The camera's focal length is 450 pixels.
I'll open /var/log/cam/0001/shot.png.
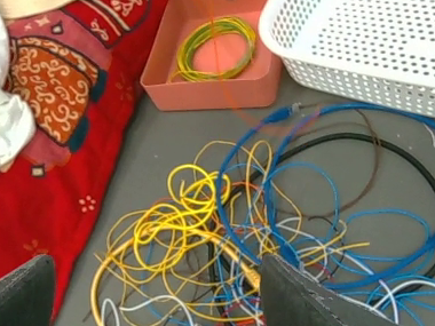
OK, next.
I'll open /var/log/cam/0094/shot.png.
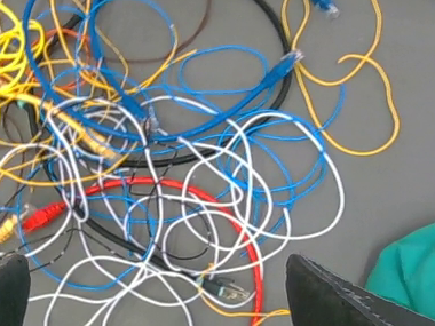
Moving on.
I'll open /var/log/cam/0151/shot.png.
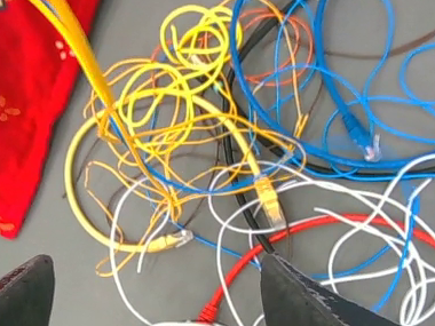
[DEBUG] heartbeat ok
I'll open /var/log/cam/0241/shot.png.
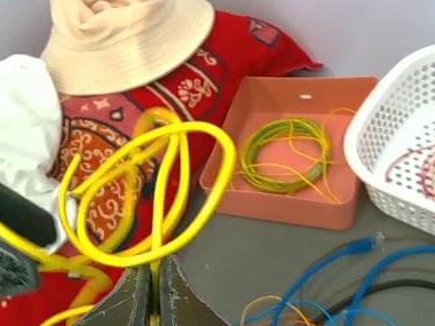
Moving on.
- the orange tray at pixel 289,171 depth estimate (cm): 61.9
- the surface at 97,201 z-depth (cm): 51.9
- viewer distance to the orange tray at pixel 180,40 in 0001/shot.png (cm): 73.7
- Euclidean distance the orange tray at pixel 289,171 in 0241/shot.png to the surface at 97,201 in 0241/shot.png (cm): 25.9
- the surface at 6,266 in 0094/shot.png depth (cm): 11.9
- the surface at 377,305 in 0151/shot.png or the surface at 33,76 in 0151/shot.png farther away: surface at 33,76 in 0151/shot.png
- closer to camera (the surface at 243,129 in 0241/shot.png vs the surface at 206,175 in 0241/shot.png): surface at 206,175 in 0241/shot.png
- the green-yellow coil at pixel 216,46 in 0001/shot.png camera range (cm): 71.5
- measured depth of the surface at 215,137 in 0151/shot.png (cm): 40.5
